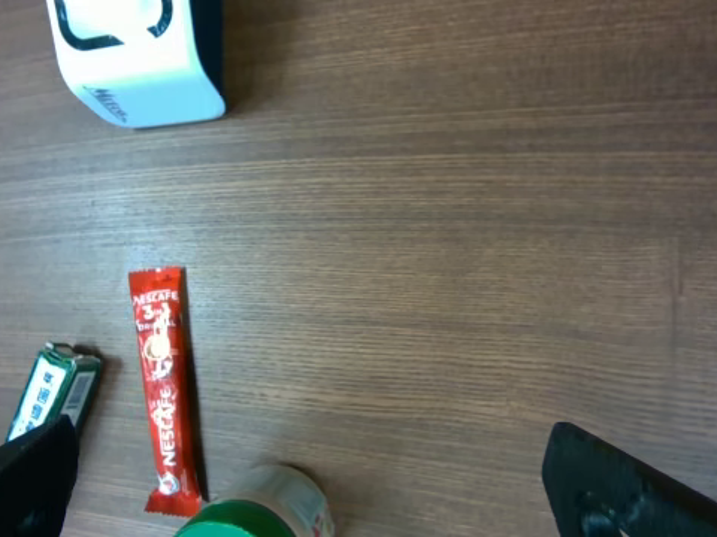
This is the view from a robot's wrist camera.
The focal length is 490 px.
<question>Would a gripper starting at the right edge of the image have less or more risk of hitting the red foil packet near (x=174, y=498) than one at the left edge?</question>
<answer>less</answer>
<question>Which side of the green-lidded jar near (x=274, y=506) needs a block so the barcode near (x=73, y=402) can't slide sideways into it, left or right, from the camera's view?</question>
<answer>left</answer>
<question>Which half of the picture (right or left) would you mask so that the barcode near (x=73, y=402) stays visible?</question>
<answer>right</answer>
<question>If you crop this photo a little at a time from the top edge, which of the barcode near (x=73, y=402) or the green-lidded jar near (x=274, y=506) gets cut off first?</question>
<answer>the barcode</answer>
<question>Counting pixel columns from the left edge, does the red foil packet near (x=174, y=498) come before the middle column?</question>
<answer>yes</answer>
